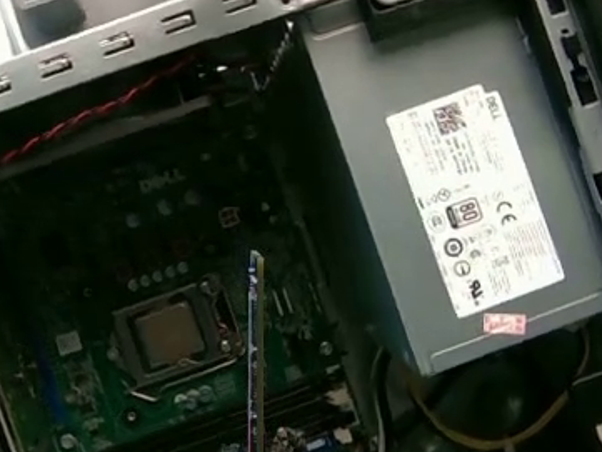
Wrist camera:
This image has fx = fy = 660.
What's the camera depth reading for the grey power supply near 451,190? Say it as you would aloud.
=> Two hundred forty-eight millimetres
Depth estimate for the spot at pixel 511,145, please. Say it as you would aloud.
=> Two hundred fifty-one millimetres
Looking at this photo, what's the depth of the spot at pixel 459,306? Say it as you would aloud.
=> Two hundred forty-nine millimetres
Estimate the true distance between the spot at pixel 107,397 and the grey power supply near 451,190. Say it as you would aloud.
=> Two hundred thirty-two millimetres
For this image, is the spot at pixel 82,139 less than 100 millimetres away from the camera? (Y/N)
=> N
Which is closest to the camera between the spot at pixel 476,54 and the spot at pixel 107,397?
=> The spot at pixel 476,54
